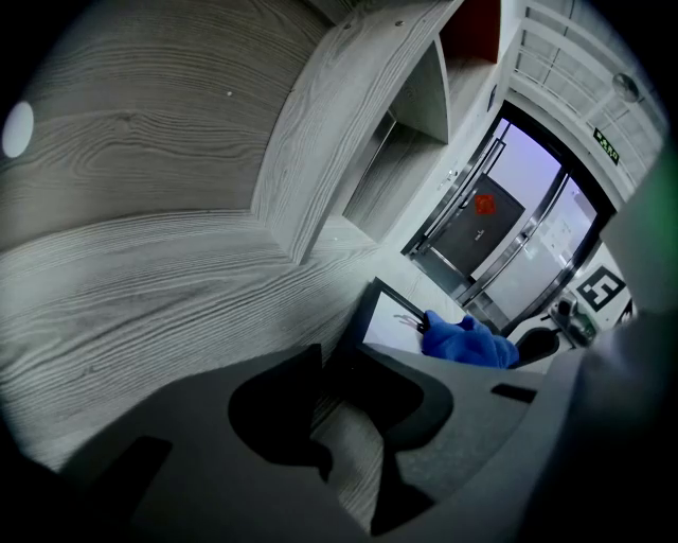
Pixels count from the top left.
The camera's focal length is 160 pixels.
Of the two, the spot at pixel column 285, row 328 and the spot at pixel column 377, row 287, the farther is the spot at pixel column 377, row 287.
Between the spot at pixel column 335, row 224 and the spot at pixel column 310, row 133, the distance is 22 cm.
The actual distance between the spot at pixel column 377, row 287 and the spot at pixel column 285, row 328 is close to 13 cm.
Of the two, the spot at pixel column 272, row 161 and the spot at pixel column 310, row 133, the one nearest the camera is the spot at pixel column 310, row 133.
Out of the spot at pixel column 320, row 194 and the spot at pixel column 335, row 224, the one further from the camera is the spot at pixel column 335, row 224.
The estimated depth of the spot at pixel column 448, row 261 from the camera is 209 cm.
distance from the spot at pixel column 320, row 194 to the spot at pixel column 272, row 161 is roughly 9 cm
